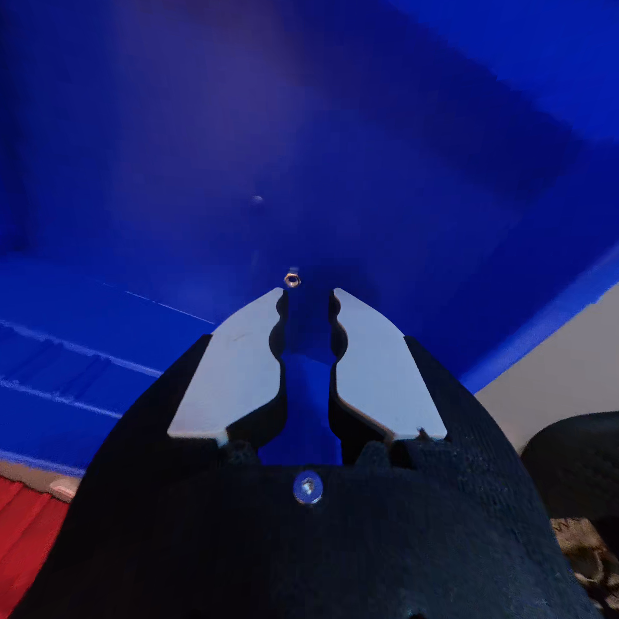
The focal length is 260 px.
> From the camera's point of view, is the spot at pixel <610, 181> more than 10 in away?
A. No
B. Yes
A
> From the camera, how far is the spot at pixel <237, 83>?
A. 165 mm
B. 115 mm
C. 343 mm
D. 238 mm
B
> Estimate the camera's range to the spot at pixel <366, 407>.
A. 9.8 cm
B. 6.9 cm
B
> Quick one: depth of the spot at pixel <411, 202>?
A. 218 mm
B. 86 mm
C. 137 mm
C
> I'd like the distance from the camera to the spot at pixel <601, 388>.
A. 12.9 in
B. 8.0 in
B
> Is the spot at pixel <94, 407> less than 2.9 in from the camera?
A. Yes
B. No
B
